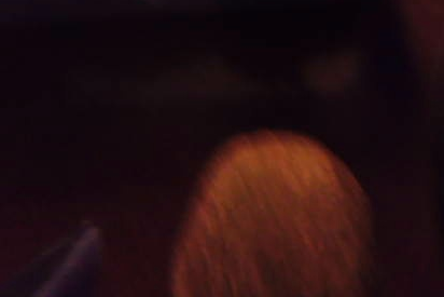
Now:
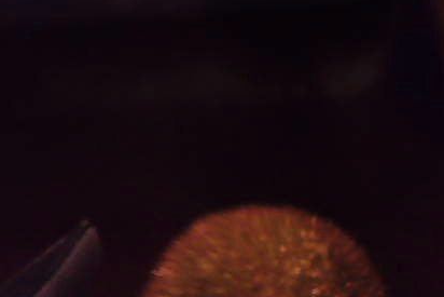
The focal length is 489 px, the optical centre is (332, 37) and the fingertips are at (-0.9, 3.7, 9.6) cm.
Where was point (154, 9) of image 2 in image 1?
[175, 7]
